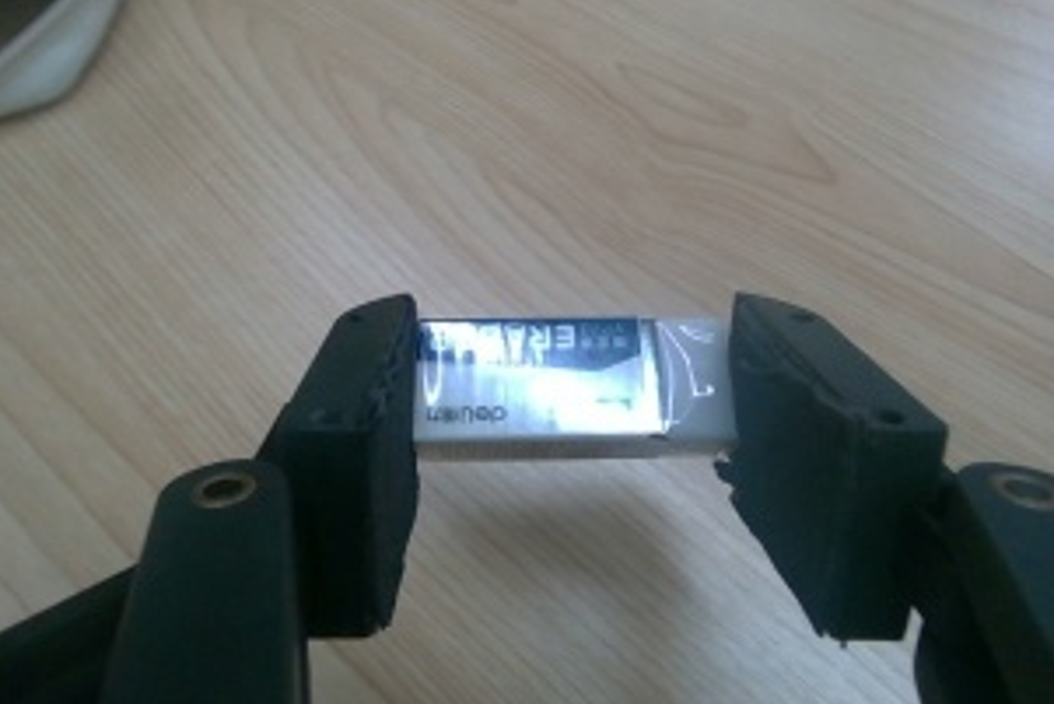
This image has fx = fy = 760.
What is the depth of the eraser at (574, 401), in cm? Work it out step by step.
Physical span ~ 1.6 cm
Opposite edges: (573, 321), (576, 457)
Span in the image = sqrt((576 - 573)**2 + (457 - 321)**2) = 136 px
Depth = focal length * physical span / span in the image = 760 * 1.6 / 136 = 8.9 cm
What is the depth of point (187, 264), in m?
0.18
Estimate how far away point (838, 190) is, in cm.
17.9
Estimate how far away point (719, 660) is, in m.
0.13
